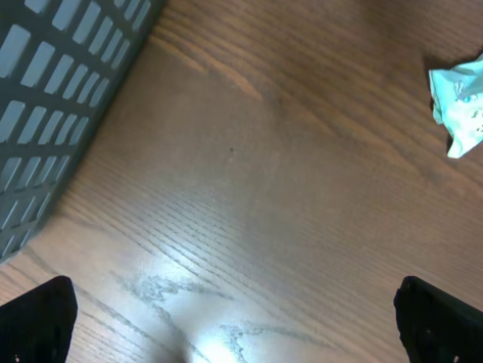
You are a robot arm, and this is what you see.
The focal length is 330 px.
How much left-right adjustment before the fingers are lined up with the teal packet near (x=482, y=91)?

203 millimeters right.

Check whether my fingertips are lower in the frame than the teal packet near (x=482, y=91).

Yes.

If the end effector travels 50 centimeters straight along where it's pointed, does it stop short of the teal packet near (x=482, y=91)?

No.

